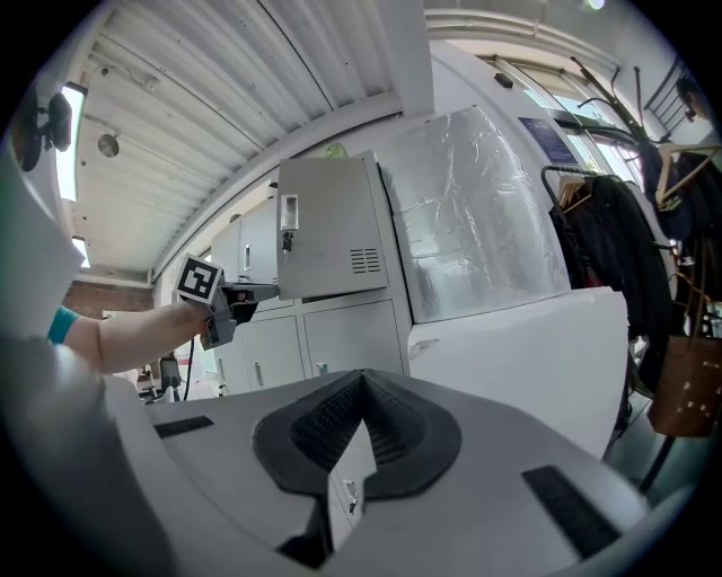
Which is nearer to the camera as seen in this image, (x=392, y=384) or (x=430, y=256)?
(x=392, y=384)

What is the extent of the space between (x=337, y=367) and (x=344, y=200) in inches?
17.97

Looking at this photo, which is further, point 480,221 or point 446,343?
point 480,221

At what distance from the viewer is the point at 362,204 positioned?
44.3 cm

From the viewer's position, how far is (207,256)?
6.893ft

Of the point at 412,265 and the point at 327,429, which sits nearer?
the point at 327,429

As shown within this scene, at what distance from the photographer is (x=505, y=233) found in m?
0.347

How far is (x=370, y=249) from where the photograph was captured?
424mm

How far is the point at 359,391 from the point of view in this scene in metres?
0.098

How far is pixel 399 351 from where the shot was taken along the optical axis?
1.262 ft

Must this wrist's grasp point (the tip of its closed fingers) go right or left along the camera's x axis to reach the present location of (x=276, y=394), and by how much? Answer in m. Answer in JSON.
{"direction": "left", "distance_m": 0.035}

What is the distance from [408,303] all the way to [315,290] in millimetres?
259

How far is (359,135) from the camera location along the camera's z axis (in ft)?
3.331

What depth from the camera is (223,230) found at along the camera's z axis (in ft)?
2.254

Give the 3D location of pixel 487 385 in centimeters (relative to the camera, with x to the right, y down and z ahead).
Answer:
(20.8, 16.2, 22.1)

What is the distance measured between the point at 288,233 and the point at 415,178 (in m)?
0.421

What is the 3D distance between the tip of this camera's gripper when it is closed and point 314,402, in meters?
0.042

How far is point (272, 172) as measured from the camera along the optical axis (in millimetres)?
1248

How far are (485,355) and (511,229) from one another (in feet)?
1.097

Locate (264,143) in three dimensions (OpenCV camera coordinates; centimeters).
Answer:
(-88.1, -130.9, 113.4)

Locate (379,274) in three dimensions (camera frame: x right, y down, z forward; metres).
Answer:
(0.043, -0.034, 0.416)

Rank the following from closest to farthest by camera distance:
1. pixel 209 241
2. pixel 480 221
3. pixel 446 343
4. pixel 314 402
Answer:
pixel 314 402 → pixel 446 343 → pixel 480 221 → pixel 209 241

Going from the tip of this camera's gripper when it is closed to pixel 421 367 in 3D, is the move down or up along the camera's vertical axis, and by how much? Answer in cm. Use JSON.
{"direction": "down", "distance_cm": 8.2}

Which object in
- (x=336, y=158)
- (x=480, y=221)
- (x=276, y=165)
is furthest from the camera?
(x=276, y=165)

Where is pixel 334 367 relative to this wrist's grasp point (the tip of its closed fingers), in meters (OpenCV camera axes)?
(-0.068, 0.163, 0.327)

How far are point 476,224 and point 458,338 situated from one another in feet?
1.053

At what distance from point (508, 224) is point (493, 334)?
311 mm
